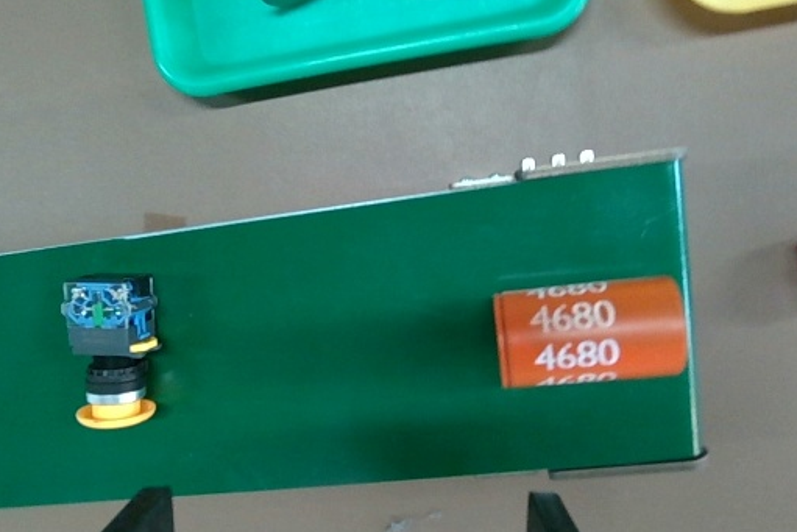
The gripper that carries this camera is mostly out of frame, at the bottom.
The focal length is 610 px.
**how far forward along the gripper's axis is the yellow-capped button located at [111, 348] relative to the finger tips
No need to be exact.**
0.15m.

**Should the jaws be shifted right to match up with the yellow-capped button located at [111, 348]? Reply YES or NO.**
NO.

